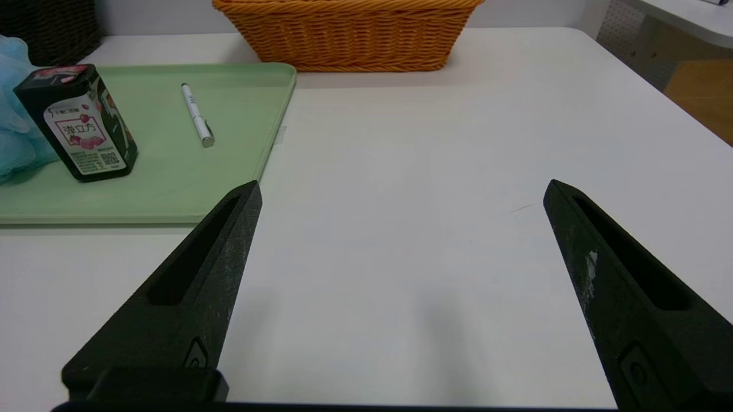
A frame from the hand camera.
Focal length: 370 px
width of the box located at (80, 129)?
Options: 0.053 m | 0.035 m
0.053 m

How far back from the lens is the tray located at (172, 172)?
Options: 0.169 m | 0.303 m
0.303 m

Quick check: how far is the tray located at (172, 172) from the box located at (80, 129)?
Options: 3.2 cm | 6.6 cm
6.6 cm

